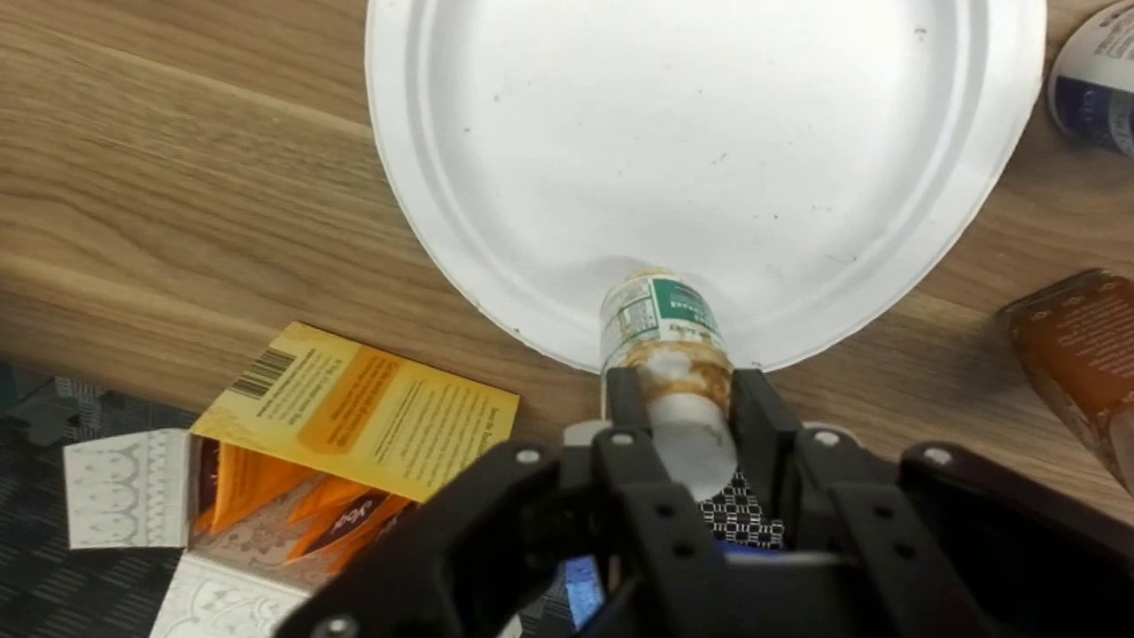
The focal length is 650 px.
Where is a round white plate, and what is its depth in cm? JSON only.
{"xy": [757, 144], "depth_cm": 23.9}
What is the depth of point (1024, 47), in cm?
20.6
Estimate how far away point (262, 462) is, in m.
0.266
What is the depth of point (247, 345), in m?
0.308
